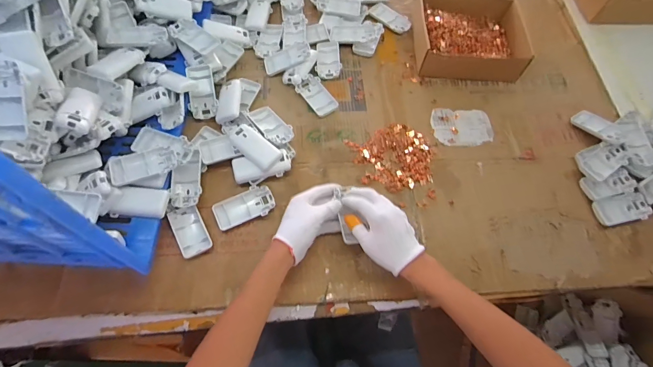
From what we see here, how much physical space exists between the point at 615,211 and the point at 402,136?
0.379m

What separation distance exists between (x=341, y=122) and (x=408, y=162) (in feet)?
0.468

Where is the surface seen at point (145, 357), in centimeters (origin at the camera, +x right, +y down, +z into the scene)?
(-40.7, 39.1, 80.6)

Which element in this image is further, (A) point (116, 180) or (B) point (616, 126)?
(B) point (616, 126)

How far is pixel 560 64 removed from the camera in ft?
2.404

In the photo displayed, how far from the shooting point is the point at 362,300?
21.20 inches

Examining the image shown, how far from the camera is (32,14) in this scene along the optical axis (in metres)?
0.484

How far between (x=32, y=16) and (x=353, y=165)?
0.505 m

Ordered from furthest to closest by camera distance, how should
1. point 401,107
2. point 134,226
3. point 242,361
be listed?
1. point 401,107
2. point 134,226
3. point 242,361

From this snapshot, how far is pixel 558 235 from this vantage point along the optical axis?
23.36 inches

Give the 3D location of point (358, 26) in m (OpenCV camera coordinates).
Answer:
(0.067, -0.325, 0.738)

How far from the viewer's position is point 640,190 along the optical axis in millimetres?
611

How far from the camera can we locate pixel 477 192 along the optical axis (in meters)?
0.616

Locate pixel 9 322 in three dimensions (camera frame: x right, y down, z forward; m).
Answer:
(-0.434, 0.190, 0.489)

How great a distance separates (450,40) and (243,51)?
0.406 meters

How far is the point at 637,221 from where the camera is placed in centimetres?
60.0

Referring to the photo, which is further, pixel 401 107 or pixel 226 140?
pixel 401 107

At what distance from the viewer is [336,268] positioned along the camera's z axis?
1.818 ft

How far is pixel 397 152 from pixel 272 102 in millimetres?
253

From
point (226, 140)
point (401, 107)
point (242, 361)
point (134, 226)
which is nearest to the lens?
point (242, 361)

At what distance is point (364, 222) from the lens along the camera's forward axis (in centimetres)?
52.7

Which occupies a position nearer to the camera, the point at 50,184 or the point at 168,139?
the point at 50,184

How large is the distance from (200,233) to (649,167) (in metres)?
0.766
